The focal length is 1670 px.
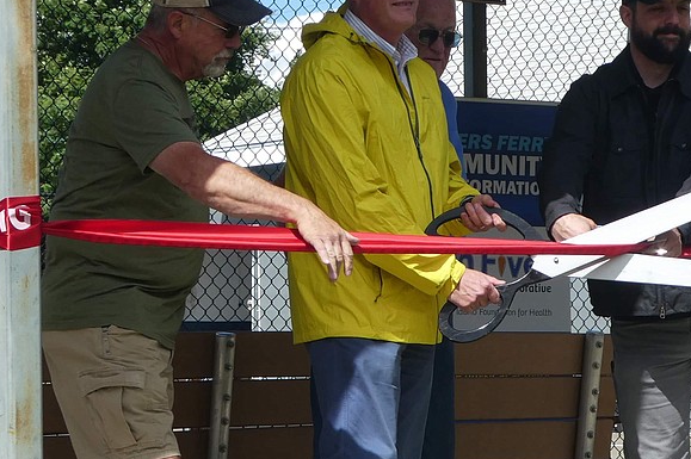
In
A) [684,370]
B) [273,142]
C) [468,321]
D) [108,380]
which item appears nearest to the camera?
[108,380]

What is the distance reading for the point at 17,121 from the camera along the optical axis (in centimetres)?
368

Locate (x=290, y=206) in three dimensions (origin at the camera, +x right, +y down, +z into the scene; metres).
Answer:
(-0.13, -0.05, 4.09)

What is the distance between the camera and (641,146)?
17.1 feet

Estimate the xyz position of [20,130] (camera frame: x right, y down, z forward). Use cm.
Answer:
(-70, -21, 369)

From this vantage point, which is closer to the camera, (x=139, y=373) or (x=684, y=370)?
(x=139, y=373)

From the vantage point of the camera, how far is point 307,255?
453 centimetres

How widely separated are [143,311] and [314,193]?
571 mm

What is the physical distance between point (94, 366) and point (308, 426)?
1621 millimetres

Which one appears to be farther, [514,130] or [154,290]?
[514,130]

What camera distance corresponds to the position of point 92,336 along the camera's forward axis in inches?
173

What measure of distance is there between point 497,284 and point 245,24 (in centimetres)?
96

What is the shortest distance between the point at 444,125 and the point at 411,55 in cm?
25

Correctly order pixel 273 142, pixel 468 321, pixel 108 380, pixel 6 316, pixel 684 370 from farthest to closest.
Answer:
pixel 273 142 → pixel 468 321 → pixel 684 370 → pixel 108 380 → pixel 6 316

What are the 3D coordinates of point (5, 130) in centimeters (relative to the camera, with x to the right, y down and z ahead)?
(-73, -21, 368)

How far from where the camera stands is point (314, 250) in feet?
13.3

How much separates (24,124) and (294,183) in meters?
1.16

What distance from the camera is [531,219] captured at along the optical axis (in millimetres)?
8076

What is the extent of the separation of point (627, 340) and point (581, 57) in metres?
12.2

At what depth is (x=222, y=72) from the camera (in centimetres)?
483

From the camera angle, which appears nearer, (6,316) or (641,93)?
(6,316)

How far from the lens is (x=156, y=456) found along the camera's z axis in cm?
433

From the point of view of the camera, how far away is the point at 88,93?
14.9ft
